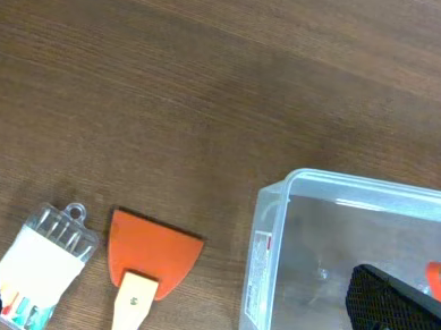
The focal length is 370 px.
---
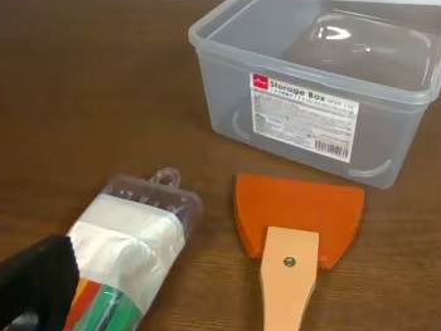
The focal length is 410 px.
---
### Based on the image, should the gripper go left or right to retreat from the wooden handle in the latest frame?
Left.

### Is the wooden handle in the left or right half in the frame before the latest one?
Left.

